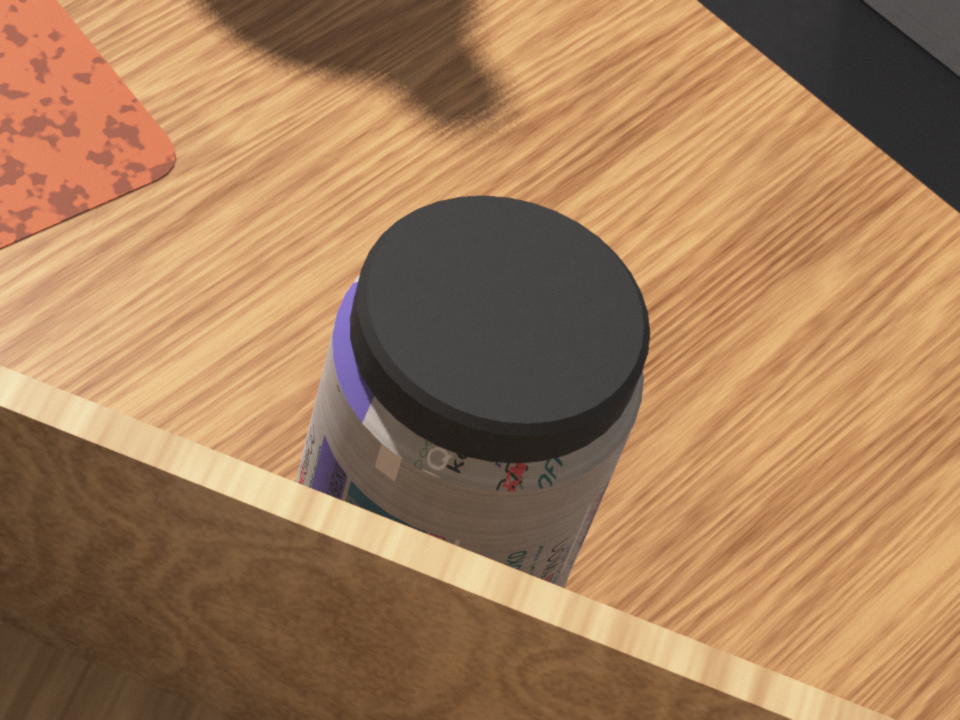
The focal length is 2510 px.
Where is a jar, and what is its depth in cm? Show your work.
Position in the image: (482, 381)
Edge pixels: (338, 312), (631, 428)
Span in pixels = √((631 − 338)² + (428 − 312)²) = 315 px
True span ≈ 7.3 cm
Distance = focal length × true span / span in pixels = 2510 × 7.3 / 315 = 58.2 cm
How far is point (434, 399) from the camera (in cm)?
55.0
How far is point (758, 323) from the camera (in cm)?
76.8
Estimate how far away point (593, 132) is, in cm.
80.1
